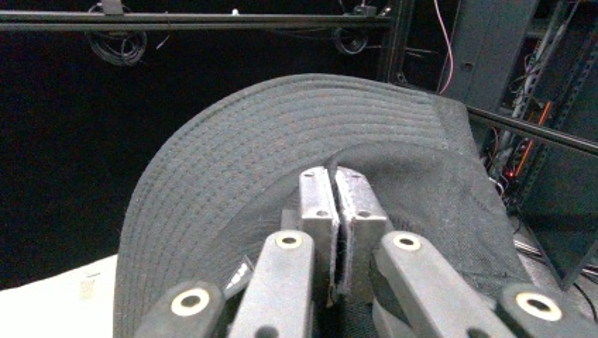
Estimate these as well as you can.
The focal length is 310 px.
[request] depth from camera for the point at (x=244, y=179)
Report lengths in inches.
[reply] Approximately 5.1 in.
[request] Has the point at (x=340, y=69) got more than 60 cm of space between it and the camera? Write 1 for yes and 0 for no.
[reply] 1
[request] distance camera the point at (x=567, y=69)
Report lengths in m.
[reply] Approximately 1.386 m.
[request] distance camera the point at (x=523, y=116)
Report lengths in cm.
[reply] Approximately 151.1 cm.
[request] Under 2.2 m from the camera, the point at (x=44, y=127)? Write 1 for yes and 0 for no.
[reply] 1
